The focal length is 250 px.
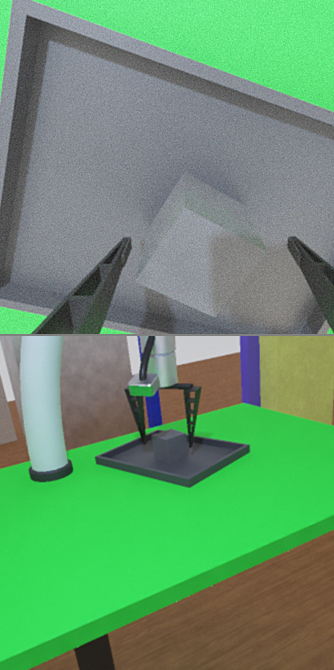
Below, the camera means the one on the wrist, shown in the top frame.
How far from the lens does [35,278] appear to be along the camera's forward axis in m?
0.207

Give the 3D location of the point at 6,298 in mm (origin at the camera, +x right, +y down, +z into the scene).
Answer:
(-110, 92, 196)

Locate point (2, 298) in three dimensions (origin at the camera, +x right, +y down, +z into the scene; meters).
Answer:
(-0.113, 0.091, 0.196)

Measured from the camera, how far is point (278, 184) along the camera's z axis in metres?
0.168

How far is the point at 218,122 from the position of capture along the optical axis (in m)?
0.158

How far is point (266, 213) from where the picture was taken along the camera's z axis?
0.578ft

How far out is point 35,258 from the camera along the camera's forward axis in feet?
0.659

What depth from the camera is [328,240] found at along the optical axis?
0.590 feet

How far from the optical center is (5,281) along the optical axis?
0.209 metres

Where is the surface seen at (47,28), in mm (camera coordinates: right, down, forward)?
(-66, -78, 149)

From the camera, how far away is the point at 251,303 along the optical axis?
20.3 cm

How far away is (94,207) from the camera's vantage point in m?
0.184
